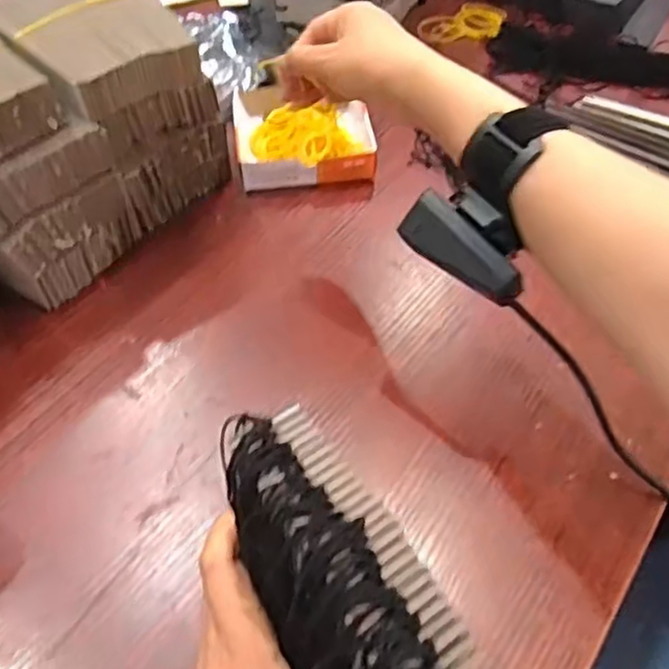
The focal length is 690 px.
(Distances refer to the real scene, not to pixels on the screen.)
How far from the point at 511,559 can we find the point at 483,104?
235mm

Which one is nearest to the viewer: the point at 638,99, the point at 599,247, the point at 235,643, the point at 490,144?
the point at 235,643

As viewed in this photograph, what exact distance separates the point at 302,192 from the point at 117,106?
170 millimetres

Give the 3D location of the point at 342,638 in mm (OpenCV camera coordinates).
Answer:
(2, 94, 220)

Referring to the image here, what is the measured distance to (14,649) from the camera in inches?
13.17

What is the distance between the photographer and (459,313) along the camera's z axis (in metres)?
0.47

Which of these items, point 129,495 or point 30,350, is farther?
point 30,350

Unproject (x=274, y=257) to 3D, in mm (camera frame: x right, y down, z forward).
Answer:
(-45, -59, 512)

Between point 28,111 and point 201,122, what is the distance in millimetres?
130

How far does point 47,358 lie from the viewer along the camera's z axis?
1.463 ft

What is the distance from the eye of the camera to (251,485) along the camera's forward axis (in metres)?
0.25

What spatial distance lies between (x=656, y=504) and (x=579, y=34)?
53.8 centimetres

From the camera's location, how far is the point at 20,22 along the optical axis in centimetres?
45.4

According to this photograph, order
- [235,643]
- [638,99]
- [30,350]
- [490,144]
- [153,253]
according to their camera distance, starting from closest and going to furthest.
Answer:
1. [235,643]
2. [490,144]
3. [30,350]
4. [153,253]
5. [638,99]

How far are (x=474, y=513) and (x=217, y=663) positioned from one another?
17.1 cm

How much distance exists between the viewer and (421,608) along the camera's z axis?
0.22m

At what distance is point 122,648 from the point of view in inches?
13.33

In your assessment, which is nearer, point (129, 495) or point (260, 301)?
point (129, 495)

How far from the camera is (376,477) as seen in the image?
40.0cm

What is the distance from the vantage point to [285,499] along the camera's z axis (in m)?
0.24

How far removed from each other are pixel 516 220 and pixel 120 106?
27.4cm

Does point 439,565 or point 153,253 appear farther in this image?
point 153,253

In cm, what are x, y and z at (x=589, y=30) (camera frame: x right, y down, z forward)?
(26.8, -32.1, 71.4)
